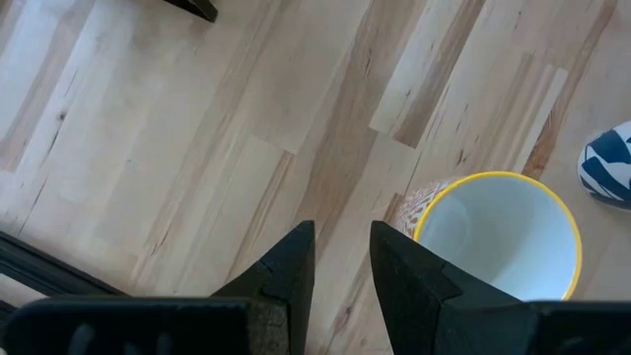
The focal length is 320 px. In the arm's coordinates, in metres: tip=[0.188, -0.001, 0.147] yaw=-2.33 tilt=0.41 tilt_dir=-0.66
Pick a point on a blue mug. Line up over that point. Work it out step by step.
Blue mug: pixel (605, 154)
Going straight down, the gripper lands at: (339, 213)
Error right in the picture ≈ 0.194 m
Error up in the picture ≈ 0.043 m
Picture right, in the arm's axes = (cos(yaw), sin(yaw)) = (cos(-2.33), sin(-2.33)) = (-0.688, -0.725)
Picture up, in the arm's axes = (-sin(yaw), cos(yaw)) = (0.725, -0.688)
Move = error right × picture right + error up × picture up = 0.194 × (-0.688, -0.725) + 0.043 × (0.725, -0.688) = (-0.102, -0.170) m
New position = tip + move = (0.188, -0.001) + (-0.102, -0.170) = (0.086, -0.171) m
Distance to move = √((-0.102)² + (-0.170)²) = 0.198 m
Lined up already (within 0.02 m)? 0.198 ≥ 0.02, so no
